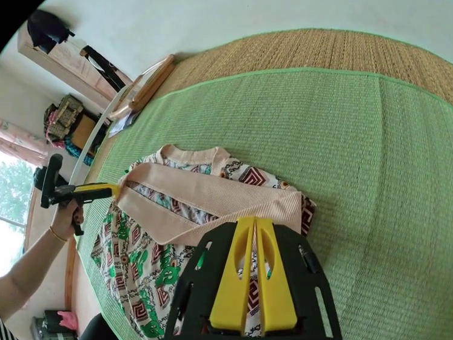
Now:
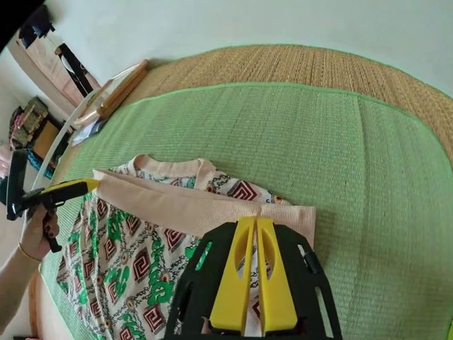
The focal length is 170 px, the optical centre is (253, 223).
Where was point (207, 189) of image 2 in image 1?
[221, 175]
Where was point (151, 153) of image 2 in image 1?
[176, 143]
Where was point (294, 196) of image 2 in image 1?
[302, 181]
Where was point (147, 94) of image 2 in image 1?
[175, 87]
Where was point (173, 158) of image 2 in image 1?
[194, 146]
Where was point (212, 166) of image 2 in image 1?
[226, 153]
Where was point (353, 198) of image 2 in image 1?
[366, 186]
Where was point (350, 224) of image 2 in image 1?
[359, 214]
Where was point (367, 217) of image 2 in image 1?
[380, 207]
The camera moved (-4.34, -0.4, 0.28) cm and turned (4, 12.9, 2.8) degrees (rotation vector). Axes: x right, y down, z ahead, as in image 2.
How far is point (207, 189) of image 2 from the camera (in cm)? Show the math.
Match in image 1: (221, 175)
Lens distortion: small
With the camera's turn undone = (221, 175) rotated by (-4, -12.9, -2.8) degrees = (178, 187)
Parallax in x = 178 - 207 = -29 px
Pixels from centre = 178 - 253 = -75 px
Depth = (focal length × move right - pixels from centre × move ahead) / parallax = (170 × (-4.34) - (-75) × 0.28) / (-29) = (-737.8 - (-21)) / (-29) = -716.8 / (-29) = 24.7 cm
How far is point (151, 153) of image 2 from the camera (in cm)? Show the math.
Match in image 1: (176, 143)
Lens distortion: too large to triangulate
Depth by eye ≈ 31.1 cm
